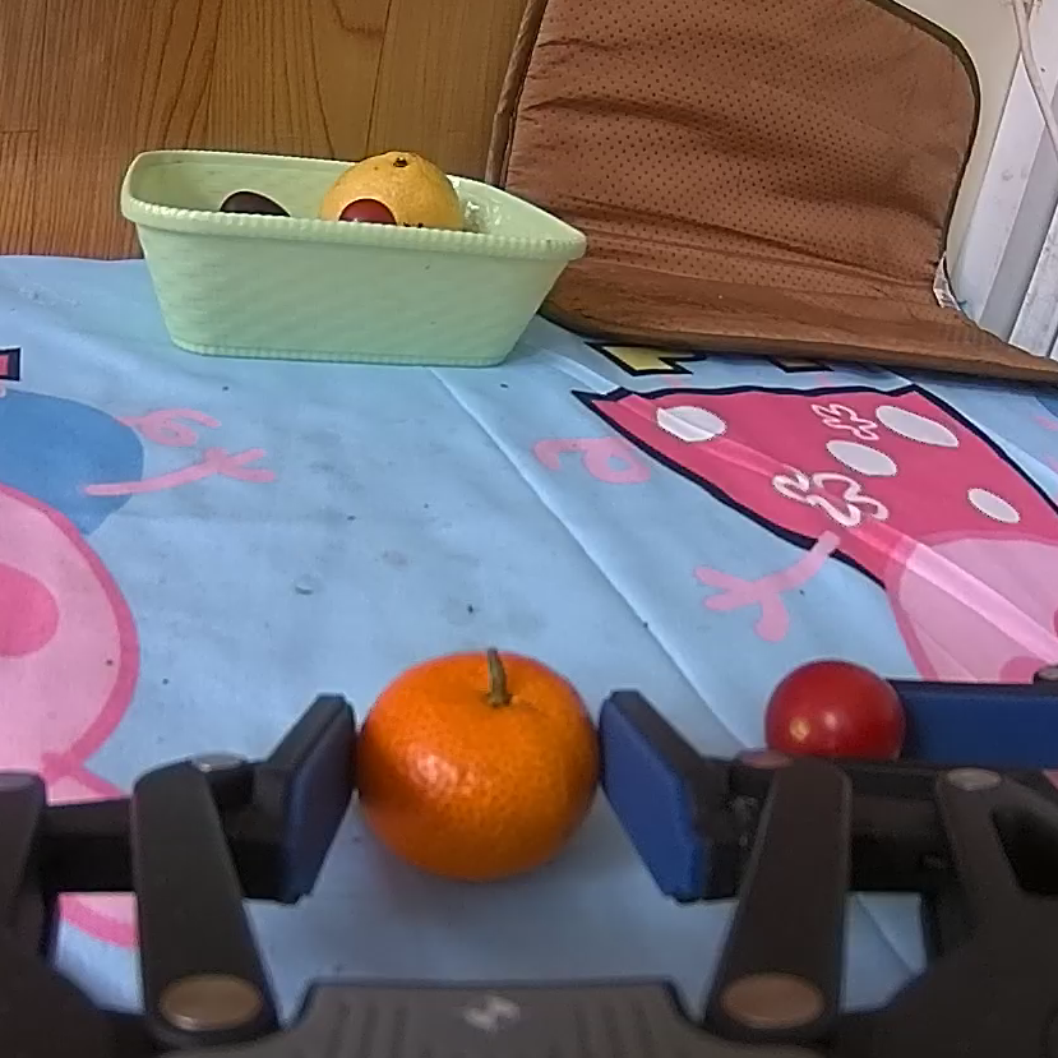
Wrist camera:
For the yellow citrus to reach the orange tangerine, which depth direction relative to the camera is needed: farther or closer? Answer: Closer
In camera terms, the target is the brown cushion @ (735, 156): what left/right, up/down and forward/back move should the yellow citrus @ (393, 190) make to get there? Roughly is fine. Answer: 8 inches right / 3 inches up / 6 inches forward
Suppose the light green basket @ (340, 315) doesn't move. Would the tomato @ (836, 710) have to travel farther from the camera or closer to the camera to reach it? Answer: Farther
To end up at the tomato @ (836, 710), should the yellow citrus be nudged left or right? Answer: Right
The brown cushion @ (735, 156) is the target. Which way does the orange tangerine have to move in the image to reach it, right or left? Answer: Right
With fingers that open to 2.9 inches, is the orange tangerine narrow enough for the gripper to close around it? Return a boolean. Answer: True
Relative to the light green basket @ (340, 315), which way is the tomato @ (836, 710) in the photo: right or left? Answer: Right
